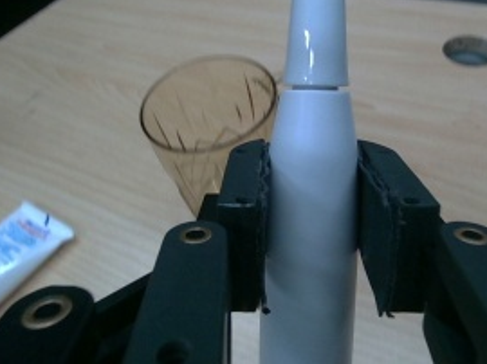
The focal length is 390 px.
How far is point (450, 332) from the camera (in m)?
0.068
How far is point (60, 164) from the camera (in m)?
0.342
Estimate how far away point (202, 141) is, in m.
0.264
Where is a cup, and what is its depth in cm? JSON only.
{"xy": [208, 109], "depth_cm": 25.6}
